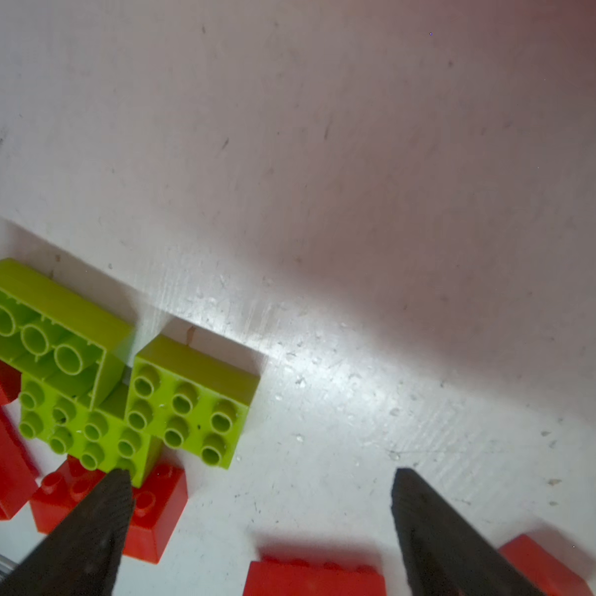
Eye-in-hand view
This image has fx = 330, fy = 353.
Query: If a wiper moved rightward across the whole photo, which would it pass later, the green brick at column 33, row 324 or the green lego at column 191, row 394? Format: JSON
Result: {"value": "the green lego"}
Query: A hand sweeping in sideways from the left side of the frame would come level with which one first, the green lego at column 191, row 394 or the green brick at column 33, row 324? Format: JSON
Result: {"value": "the green brick"}
